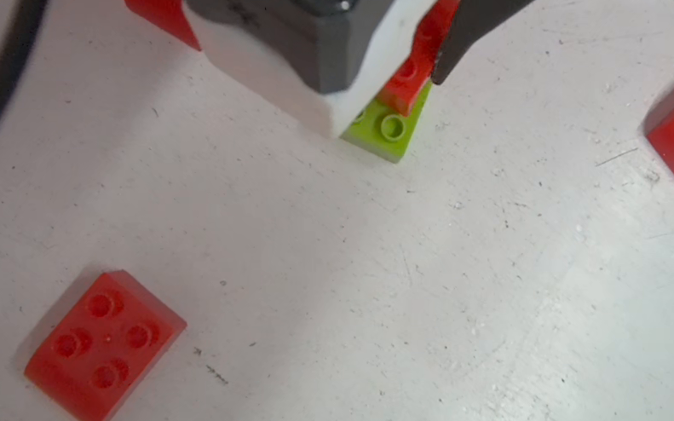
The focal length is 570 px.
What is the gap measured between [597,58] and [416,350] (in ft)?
0.47

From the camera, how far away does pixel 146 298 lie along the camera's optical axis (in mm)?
222

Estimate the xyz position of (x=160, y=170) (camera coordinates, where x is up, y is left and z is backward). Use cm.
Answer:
(1.5, 6.6, -23.5)

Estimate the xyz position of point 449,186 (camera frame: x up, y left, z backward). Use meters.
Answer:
(0.010, -0.048, -0.234)

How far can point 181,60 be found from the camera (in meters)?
0.24

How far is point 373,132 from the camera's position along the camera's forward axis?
8.52 inches

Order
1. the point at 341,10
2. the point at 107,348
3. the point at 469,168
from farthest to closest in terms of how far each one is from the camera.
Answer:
the point at 469,168
the point at 107,348
the point at 341,10

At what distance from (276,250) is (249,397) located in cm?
5.4

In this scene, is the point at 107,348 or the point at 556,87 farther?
the point at 556,87

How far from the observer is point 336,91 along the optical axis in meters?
0.09

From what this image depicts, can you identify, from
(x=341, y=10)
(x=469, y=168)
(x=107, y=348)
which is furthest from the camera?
(x=469, y=168)

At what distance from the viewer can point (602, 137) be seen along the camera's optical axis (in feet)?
0.77

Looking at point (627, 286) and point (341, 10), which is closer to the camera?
point (341, 10)

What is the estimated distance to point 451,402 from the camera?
229mm

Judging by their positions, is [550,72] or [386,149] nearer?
[386,149]

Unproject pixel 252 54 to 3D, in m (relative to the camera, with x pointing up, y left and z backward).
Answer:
(0.023, 0.012, -0.093)

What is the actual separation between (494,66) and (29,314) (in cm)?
20.2

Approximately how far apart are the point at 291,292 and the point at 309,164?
0.158 ft

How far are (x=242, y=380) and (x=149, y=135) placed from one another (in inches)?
3.78

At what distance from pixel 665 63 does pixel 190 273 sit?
0.719 feet

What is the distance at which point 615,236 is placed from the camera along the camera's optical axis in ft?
0.76

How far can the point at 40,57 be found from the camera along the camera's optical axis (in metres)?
0.24

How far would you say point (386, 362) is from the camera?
9.06 inches
